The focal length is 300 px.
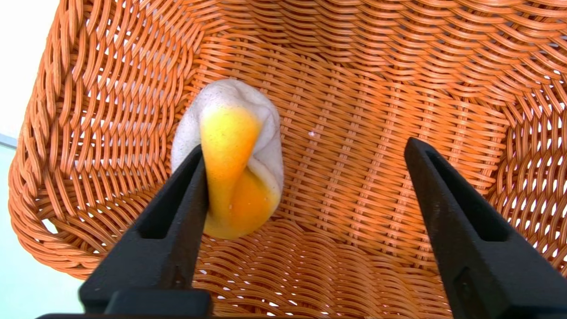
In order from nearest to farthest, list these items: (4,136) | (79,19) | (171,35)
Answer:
(79,19) < (171,35) < (4,136)

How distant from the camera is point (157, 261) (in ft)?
0.220

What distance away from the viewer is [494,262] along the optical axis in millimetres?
66

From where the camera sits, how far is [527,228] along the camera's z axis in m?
0.167

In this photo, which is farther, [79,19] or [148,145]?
[148,145]

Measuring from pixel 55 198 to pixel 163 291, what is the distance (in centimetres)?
13.5

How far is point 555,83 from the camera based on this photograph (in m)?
0.162

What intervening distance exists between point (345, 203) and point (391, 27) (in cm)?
11.5

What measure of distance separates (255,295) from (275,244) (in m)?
0.045

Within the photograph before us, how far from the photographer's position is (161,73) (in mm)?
200

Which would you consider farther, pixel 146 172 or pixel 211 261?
pixel 146 172

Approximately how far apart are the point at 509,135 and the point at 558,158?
0.036 m

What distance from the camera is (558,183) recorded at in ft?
0.516

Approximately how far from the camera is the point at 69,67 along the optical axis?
0.497 feet

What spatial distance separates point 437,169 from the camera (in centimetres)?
10.1

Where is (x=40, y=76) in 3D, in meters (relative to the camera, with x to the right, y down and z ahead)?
(-0.119, -0.041, 0.145)

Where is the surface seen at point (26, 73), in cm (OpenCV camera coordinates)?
(-21.8, -7.3, 25.1)

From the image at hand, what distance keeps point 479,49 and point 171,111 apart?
199mm

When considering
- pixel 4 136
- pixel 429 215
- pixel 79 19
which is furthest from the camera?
pixel 4 136

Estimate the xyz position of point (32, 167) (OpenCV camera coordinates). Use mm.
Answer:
(-124, 4, 146)

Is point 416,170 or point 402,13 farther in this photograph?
point 402,13

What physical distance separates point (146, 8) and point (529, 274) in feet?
0.687

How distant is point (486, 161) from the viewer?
19.7 cm
